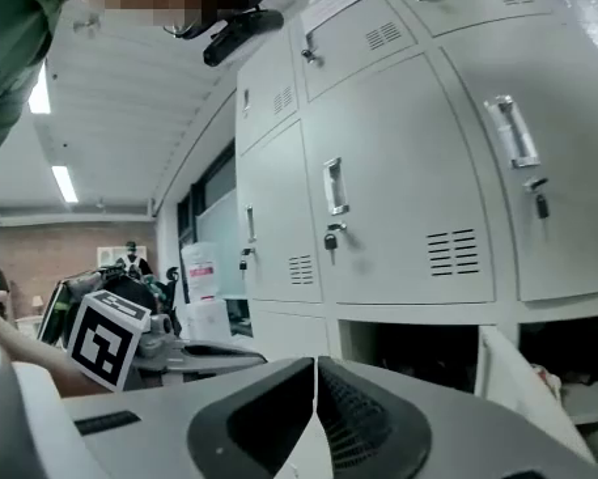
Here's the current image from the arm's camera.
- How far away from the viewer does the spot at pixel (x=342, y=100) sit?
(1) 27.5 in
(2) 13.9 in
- 2
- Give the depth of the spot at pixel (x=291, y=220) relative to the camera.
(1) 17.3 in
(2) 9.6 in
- 1
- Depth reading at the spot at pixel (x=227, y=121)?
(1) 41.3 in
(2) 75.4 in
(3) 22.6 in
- 2
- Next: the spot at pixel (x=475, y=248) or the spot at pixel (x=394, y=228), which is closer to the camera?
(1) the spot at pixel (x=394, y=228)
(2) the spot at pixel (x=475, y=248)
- 2
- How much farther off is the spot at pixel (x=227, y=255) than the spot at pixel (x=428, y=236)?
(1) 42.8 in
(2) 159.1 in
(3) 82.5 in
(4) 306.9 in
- 3
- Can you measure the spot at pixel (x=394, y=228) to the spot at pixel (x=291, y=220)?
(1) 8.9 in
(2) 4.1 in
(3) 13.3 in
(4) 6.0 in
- 1
